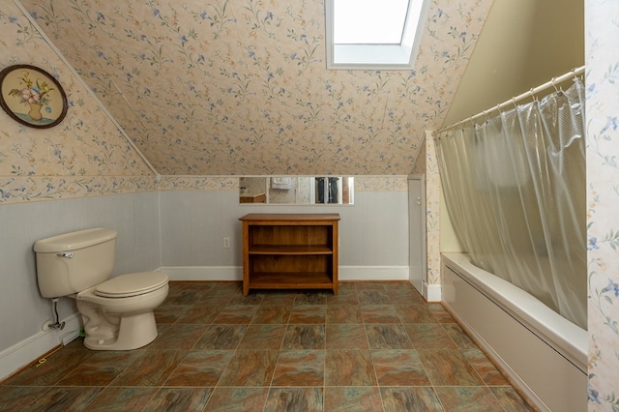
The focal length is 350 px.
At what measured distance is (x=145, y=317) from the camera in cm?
222

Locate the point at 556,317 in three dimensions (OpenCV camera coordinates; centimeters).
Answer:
(109, 49, 156)

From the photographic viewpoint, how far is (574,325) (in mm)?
1477

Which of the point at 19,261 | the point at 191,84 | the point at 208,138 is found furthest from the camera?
the point at 208,138

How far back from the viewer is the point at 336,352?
82.3 inches

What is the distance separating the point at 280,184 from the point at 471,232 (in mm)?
1772

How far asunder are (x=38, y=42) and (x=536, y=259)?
2.94m

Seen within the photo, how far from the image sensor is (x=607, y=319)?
1.04m

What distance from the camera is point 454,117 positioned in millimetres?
2656

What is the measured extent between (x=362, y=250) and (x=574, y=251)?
2157 millimetres

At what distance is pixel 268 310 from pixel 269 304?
15 centimetres

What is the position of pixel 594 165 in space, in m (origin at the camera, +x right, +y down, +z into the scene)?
(0.87, -0.12, 1.08)

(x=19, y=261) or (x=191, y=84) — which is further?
(x=191, y=84)

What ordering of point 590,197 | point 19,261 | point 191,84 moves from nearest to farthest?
point 590,197, point 19,261, point 191,84

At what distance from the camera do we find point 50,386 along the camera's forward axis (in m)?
1.78

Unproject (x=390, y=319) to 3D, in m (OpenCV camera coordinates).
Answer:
(0.59, 0.83, 2.56)

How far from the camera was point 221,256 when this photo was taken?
351 centimetres

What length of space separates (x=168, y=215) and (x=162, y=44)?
1.81m

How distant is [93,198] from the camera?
8.18 feet

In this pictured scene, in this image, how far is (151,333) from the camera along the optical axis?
2246 mm

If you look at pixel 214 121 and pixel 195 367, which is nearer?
pixel 195 367

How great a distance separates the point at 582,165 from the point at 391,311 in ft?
5.69

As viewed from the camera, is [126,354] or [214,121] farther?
[214,121]
